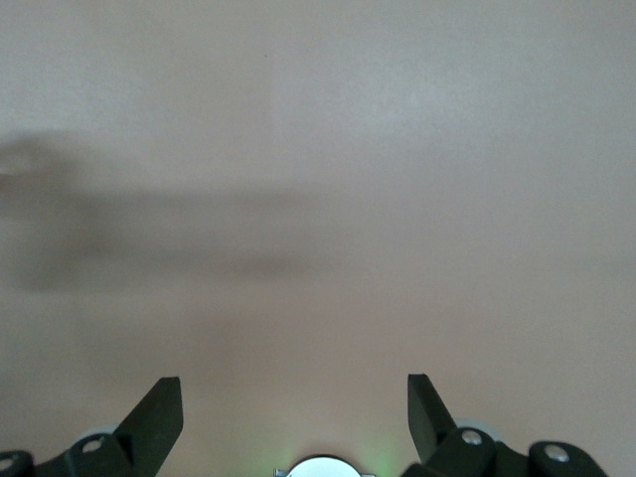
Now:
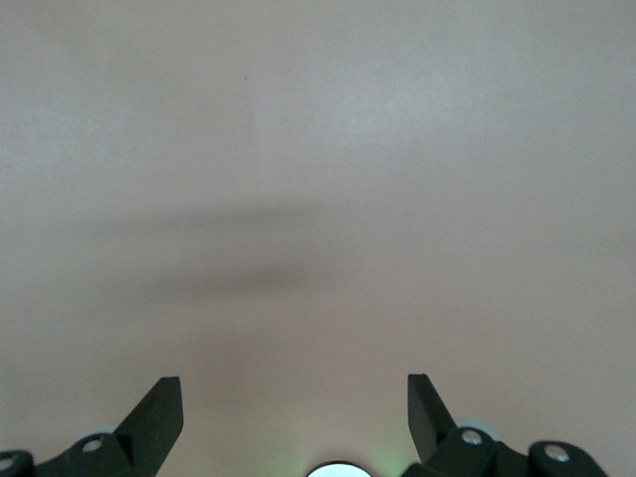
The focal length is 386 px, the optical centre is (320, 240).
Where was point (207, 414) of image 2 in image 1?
[197, 398]
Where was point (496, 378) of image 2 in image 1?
[493, 384]
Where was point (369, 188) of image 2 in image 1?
[383, 181]
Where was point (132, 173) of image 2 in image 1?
[140, 145]
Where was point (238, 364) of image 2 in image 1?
[233, 349]
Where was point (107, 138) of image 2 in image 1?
[116, 107]
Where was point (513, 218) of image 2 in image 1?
[527, 225]
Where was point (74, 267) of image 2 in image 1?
[72, 238]
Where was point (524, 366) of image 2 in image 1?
[522, 375]
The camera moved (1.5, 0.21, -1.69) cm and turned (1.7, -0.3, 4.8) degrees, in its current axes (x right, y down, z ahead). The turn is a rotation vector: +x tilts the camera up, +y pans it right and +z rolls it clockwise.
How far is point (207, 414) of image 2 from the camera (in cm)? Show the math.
In image 1: (197, 398)
Lens distortion: small
With the camera's turn undone = (197, 398) rotated by (-1.7, 0.3, -4.8) degrees = (212, 421)
Disparity in y = 421 - 414 = 7 px, too small to triangulate
Estimated depth ≈ 68.6 cm
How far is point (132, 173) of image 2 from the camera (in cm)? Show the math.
In image 1: (140, 145)
Lens distortion: small
With the camera's turn undone = (140, 145) rotated by (-1.7, 0.3, -4.8) degrees = (137, 172)
Disparity in x = 137 - 132 = 5 px, too small to triangulate
Estimated depth ≈ 59.4 cm
